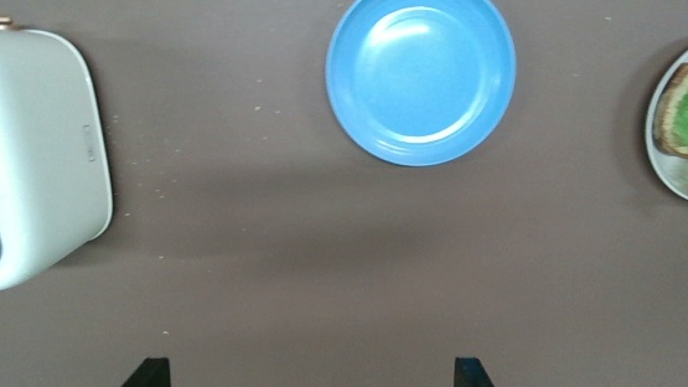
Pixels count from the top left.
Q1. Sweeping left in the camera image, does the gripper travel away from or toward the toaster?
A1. toward

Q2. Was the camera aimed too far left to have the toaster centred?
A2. no

